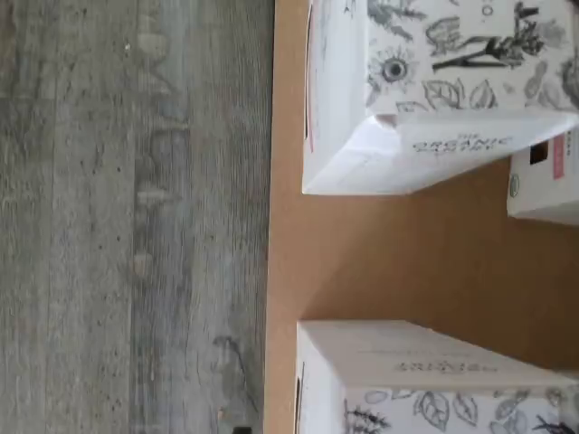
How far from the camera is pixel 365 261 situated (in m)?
0.33

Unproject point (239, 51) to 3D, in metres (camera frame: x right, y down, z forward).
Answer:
(-0.042, -0.128, 0.400)

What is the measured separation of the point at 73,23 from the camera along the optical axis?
38.7 cm

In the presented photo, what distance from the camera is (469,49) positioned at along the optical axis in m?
0.14

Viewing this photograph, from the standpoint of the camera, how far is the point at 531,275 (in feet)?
1.09

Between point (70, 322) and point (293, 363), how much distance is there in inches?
6.46

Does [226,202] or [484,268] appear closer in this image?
[484,268]

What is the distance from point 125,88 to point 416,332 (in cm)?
26.7

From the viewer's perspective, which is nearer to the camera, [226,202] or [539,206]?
[539,206]

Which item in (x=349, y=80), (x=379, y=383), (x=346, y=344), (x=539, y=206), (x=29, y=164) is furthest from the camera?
(x=29, y=164)

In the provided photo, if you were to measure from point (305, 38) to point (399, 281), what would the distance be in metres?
0.16

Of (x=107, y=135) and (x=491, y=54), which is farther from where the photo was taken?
(x=107, y=135)

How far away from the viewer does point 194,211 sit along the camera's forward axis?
0.39m

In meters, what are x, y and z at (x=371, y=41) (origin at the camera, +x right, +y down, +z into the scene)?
(0.020, -0.050, 0.148)

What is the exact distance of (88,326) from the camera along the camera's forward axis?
0.38 meters

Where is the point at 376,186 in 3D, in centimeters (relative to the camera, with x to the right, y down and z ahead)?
(4.1, -2.1, 28.3)

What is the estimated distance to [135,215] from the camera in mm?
384

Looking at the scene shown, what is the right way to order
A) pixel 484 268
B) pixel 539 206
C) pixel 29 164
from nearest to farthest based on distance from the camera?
pixel 539 206, pixel 484 268, pixel 29 164

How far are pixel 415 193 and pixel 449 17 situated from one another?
0.19 m

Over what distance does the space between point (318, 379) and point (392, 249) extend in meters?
0.15

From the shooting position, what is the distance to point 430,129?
0.497 feet

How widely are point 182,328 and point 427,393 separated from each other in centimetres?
27.2

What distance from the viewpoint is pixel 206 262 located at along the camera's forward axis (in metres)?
0.39
